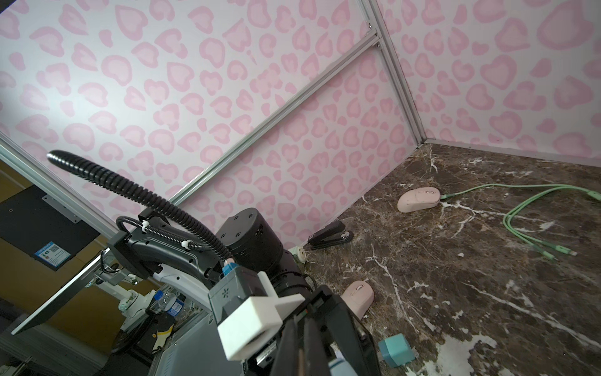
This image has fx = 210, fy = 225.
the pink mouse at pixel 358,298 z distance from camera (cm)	46.2
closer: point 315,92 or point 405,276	point 405,276
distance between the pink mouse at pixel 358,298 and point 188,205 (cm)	58.9
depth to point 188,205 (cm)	71.4
